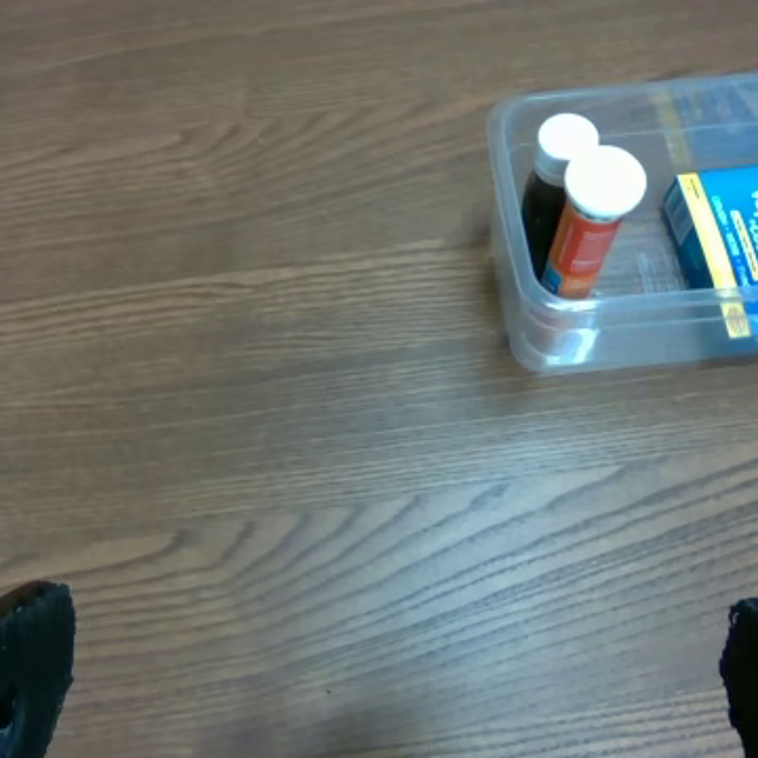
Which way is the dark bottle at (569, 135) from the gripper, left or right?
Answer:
Right, I think.
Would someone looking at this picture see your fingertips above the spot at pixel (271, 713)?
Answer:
Yes.
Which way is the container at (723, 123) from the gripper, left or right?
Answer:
Right, I think.
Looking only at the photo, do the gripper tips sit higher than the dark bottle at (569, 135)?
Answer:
No.
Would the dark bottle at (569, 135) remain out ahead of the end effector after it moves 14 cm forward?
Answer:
Yes
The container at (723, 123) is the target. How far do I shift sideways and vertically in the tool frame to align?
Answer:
Go 0.186 m right and 0.034 m up.
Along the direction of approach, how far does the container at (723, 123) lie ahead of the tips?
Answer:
0.342 m or so.
